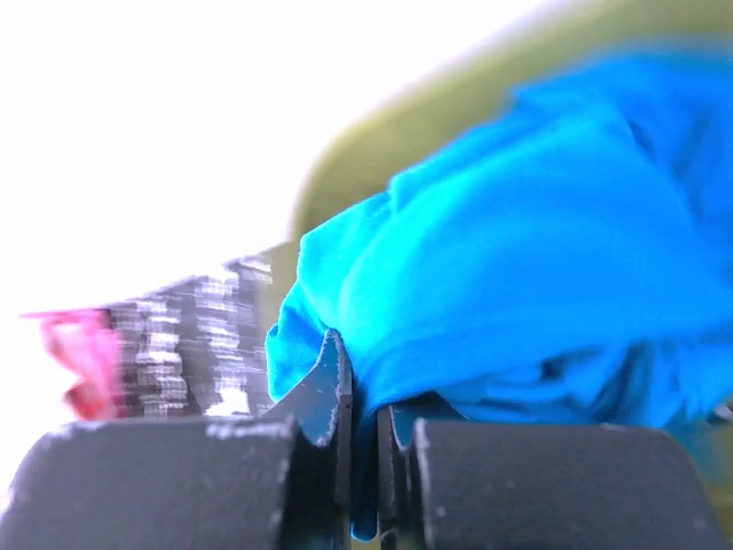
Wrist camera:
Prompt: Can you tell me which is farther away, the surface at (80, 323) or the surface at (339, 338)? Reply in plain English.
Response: That would be the surface at (80, 323).

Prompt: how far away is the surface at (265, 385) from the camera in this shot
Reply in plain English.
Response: The camera is 51.8 cm from the surface at (265, 385).

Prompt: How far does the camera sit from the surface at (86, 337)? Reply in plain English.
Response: It's 69.5 cm away.

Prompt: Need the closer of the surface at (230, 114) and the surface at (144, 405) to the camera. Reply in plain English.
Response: The surface at (230, 114) is nearer.

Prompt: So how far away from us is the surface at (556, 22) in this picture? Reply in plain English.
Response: I'd say 23.0 cm.

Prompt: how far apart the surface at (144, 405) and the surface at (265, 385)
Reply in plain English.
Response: Somewhere around 26.9 cm.

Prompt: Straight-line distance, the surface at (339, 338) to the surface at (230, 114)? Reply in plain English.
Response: I get 23.0 cm.

